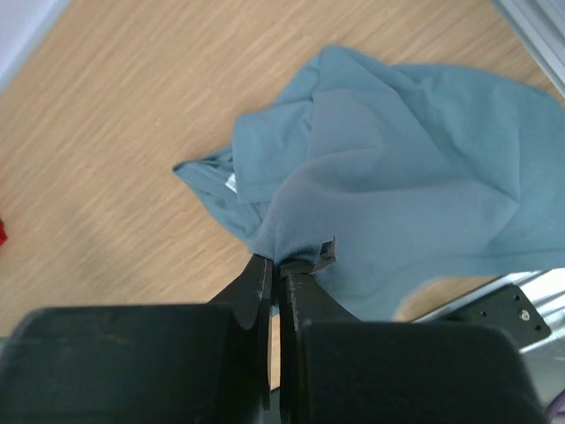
Prompt: What's the distance from my viewpoint to the spot at (326, 105)? Tell me briefly.
Response: Roughly 41.8 centimetres.

Prompt: How much is the distance from the spot at (203, 56) to the spot at (150, 23)? Tell me briefly.
Response: 10.9 centimetres or so.

Prompt: What's the distance from my viewpoint to the spot at (174, 265)? Answer in a sentence.
Response: That's 55.3 centimetres.

Prompt: What's the camera's distance to the spot at (451, 44)? Tell me briefly.
Response: 39.5 centimetres or so.

Prompt: Quick one: how much further out is the spot at (150, 23) than the spot at (534, 280)? Answer in a sentence.
Response: The spot at (150, 23) is farther by 12.5 centimetres.

Prompt: depth from camera for the spot at (203, 56)
Answer in a sentence.
Response: Its depth is about 49.6 centimetres.

Prompt: Please report the distance between the lens and the spot at (1, 170). Answer in a sentence.
Response: It's roughly 66.1 centimetres from the lens.

